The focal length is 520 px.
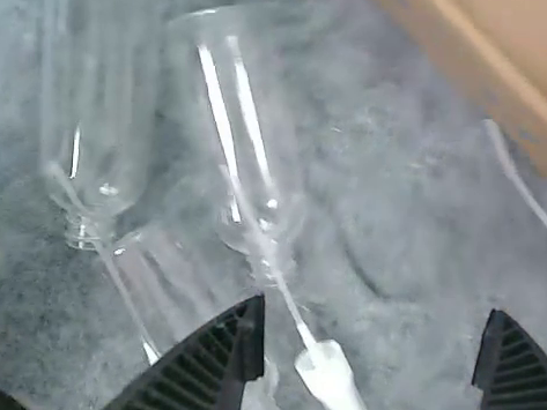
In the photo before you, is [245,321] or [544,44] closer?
[245,321]

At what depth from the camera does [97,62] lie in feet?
0.817

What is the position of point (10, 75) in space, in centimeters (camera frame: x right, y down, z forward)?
(-11.8, -5.8, 25.2)

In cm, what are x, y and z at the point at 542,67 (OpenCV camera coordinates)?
(12.4, -6.4, 23.5)

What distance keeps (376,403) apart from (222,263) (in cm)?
10.6

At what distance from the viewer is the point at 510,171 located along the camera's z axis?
0.243m

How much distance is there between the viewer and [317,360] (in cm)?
24.4

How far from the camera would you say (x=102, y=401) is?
10.45 inches

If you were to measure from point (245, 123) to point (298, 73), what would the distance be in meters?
0.034

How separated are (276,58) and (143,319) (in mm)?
141

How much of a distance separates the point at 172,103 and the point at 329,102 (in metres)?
0.072

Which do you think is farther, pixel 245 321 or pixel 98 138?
pixel 98 138

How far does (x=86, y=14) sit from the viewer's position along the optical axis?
24.8 centimetres

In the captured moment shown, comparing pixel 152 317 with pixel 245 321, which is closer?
pixel 245 321

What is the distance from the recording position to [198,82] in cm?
24.7

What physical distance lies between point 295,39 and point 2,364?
211 millimetres

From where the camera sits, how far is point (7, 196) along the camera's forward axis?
0.842 ft

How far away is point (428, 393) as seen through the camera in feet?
0.840

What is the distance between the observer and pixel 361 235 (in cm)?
25.1

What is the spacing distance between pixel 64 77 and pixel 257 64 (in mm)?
88

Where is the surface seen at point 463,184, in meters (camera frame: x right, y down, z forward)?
(0.091, -0.010, 0.246)
